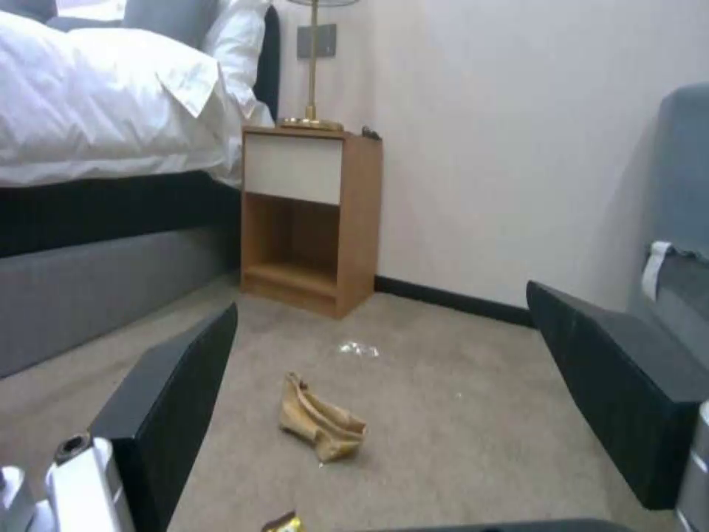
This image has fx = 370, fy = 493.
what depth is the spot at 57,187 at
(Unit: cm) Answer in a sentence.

In camera coordinates, the spot at 57,187 has a depth of 80 centimeters.

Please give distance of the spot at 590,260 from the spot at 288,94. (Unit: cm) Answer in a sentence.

The straight-line distance between the spot at 590,260 and the spot at 288,94 is 120 centimeters.

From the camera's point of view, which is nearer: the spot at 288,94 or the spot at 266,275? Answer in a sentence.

Of the spot at 288,94 and the spot at 266,275, the camera is closer to the spot at 266,275.

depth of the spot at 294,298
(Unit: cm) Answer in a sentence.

The spot at 294,298 sits 123 centimeters from the camera.

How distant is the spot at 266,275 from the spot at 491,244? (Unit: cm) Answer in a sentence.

The distance separating the spot at 491,244 and the spot at 266,275 is roughly 78 centimeters.

